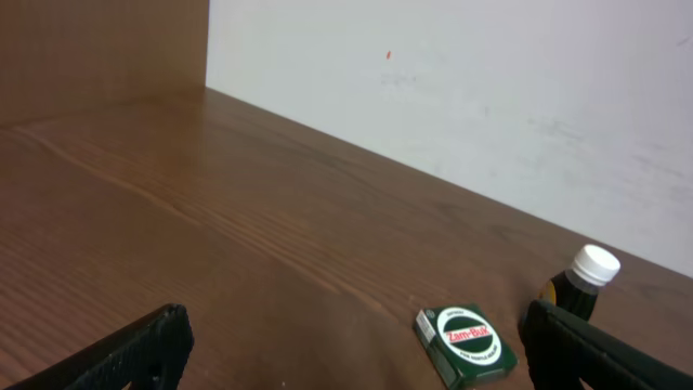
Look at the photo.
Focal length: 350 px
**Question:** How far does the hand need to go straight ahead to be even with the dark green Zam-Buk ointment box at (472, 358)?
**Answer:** 12 cm

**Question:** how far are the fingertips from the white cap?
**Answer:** 27 cm

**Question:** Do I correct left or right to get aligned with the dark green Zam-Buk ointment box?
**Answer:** right

